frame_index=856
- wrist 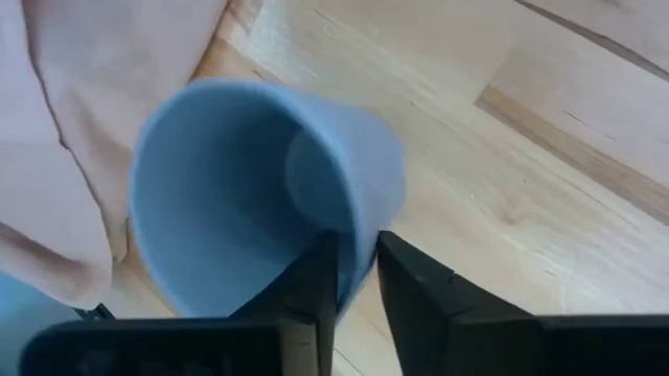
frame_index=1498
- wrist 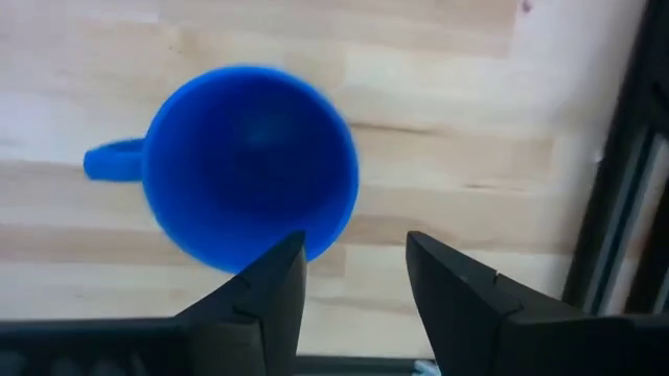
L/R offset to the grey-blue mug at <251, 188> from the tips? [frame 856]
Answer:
About 0.049 metres to the left, I think.
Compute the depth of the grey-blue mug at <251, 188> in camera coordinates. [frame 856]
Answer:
I'd say 0.159 metres.
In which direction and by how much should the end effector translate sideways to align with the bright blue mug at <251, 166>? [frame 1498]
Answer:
Something like 0.064 metres to the left.
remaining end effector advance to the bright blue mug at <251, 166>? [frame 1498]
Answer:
0.117 metres.
